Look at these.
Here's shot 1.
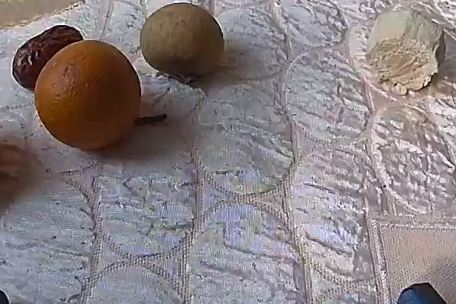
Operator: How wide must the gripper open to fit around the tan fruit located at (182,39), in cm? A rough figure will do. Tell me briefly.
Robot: roughly 3 centimeters
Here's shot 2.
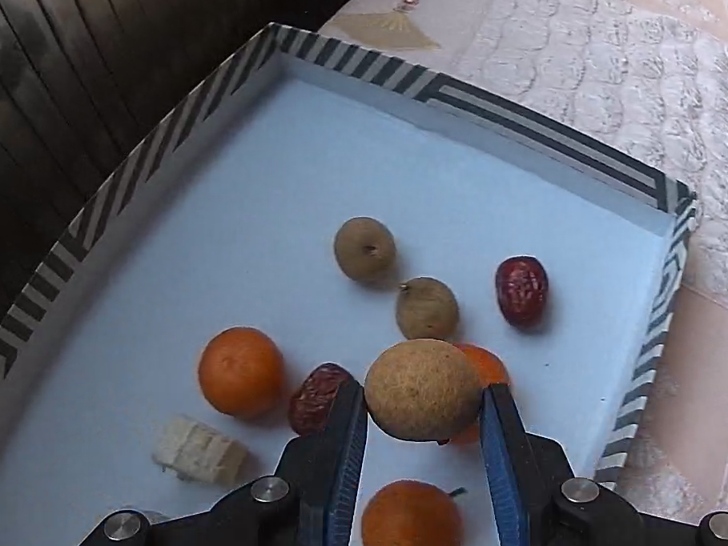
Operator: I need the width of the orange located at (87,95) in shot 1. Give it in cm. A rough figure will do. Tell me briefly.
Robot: 3 centimeters or so.
